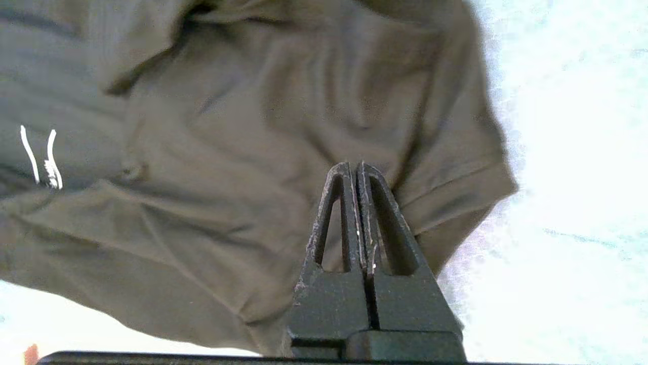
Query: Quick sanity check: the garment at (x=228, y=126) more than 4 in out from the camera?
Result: Yes
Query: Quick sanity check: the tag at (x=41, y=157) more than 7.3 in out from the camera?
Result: Yes
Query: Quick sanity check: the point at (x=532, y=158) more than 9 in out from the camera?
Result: No
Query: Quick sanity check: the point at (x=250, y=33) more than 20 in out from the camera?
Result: No
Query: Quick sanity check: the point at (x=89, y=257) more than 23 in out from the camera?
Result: No
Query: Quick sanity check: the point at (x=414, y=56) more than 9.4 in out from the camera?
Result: No
